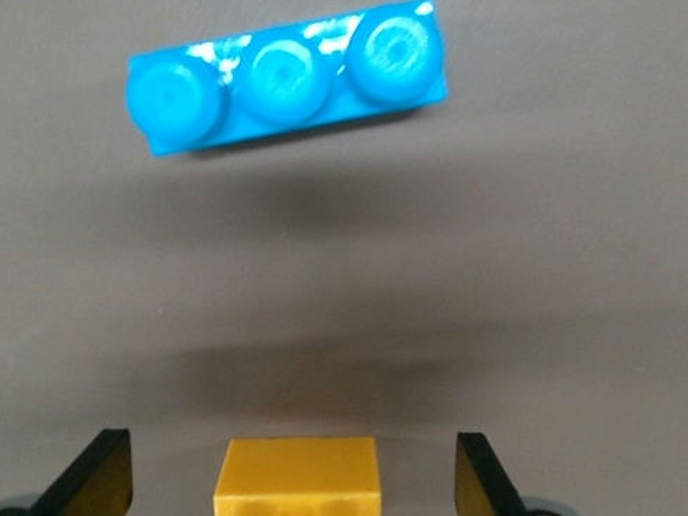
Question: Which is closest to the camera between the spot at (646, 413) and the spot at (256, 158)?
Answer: The spot at (256, 158).

